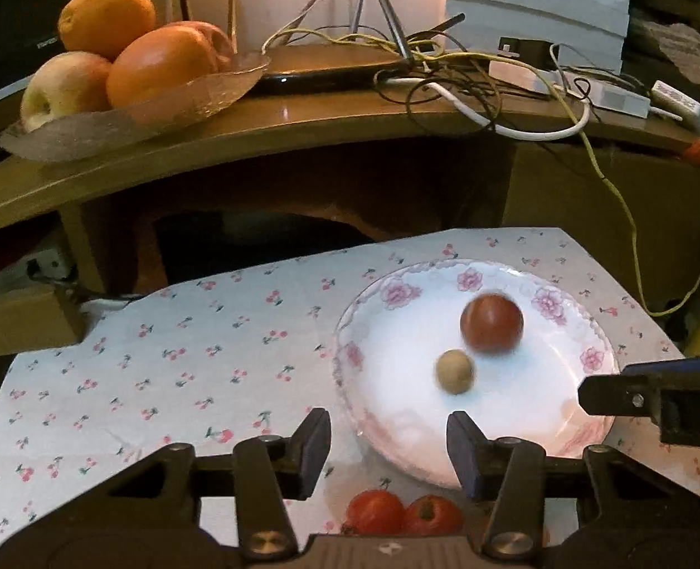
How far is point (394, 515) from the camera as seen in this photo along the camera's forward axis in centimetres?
17.6

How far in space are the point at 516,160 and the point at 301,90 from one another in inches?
8.70

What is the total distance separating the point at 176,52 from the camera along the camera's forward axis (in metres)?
0.238

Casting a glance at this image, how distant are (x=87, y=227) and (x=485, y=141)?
39.2 centimetres

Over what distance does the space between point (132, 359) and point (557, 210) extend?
0.429 meters

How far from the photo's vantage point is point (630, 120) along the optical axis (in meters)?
0.412

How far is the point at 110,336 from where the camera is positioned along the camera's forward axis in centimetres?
30.7

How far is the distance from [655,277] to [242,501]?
0.608m

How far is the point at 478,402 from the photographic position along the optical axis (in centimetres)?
24.2

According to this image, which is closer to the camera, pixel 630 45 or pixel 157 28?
pixel 157 28

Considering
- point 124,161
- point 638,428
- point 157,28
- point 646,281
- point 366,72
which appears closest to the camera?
point 638,428

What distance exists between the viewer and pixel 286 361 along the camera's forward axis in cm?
28.3

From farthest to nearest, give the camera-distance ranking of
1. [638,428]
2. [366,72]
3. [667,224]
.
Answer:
[667,224] → [366,72] → [638,428]

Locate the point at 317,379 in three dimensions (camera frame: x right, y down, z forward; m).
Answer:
(-0.022, 0.063, 0.270)

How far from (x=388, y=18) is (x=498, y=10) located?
26.7 cm

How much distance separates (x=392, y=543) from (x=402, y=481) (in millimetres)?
169

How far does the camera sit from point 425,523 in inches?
6.48

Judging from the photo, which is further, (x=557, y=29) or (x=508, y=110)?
(x=557, y=29)

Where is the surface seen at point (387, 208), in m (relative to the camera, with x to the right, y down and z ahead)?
(0.039, -0.080, 0.432)

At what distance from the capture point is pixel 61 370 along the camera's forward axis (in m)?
0.279

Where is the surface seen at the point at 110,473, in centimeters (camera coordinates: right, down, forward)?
(-15.5, 11.4, 21.1)

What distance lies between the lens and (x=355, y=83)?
15.36 inches

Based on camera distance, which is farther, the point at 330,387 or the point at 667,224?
the point at 667,224
